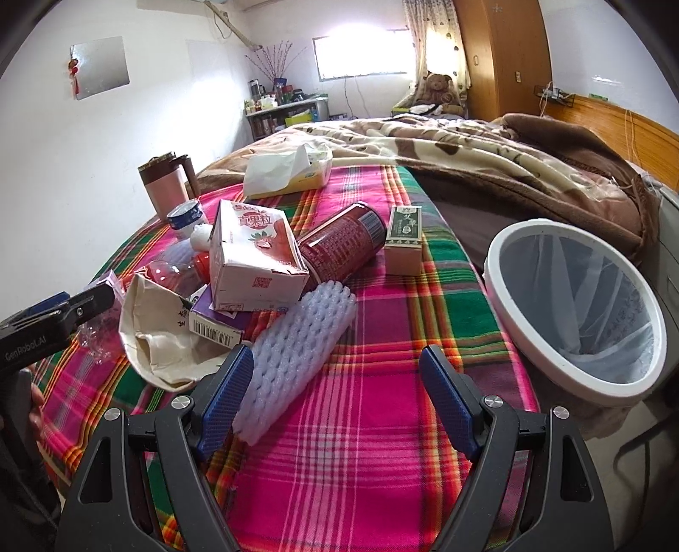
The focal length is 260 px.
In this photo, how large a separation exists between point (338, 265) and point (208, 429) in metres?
0.140

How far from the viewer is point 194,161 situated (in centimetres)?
154.6

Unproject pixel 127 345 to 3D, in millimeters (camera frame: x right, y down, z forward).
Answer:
(-104, 32, 99)

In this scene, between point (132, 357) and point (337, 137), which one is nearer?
point (132, 357)

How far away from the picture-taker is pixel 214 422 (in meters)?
0.070

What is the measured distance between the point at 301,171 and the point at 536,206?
482mm

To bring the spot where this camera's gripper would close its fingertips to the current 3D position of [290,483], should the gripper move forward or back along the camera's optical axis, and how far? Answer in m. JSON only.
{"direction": "back", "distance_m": 0.025}

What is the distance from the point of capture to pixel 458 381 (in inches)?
3.24

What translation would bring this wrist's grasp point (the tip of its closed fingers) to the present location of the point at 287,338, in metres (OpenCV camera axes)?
(-0.027, -0.004, 0.017)

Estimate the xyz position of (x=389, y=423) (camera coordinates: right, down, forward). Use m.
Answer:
(0.031, 0.076, 0.125)

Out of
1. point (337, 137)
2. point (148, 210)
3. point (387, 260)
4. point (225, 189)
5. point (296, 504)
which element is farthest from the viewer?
point (148, 210)

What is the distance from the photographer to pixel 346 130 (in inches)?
42.14

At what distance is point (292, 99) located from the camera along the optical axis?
2.129m

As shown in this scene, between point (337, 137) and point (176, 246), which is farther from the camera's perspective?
point (337, 137)

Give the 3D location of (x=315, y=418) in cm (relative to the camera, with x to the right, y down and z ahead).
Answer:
(-1.0, 7.7, 13.2)

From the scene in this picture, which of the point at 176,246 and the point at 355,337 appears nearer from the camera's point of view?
the point at 355,337

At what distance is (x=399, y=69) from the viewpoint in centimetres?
192.3

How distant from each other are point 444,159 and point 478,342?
646mm

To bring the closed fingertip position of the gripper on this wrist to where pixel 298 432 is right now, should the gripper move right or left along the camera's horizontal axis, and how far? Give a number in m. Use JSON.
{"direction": "left", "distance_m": 0.020}

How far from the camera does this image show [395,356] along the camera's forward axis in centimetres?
15.9

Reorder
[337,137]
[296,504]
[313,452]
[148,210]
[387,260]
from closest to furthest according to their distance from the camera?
[296,504] → [313,452] → [387,260] → [337,137] → [148,210]

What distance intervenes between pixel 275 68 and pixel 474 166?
2608mm

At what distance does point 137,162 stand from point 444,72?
2.647m

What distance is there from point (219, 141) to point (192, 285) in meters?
2.097

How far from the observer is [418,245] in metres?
0.198

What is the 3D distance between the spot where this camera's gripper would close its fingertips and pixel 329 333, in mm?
28

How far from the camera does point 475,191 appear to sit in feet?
1.483
